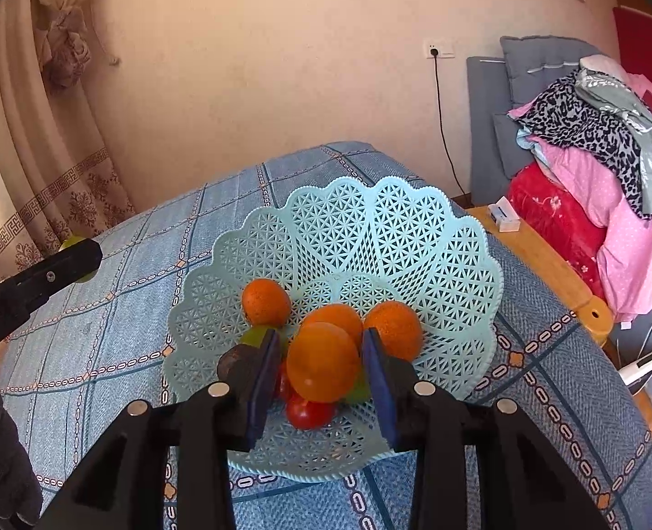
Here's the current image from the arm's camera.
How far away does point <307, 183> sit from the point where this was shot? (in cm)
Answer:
Approx. 37.8 cm
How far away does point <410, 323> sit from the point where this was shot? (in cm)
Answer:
Approx. 14.4 cm
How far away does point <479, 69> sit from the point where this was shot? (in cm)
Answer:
Approx. 96.2 cm
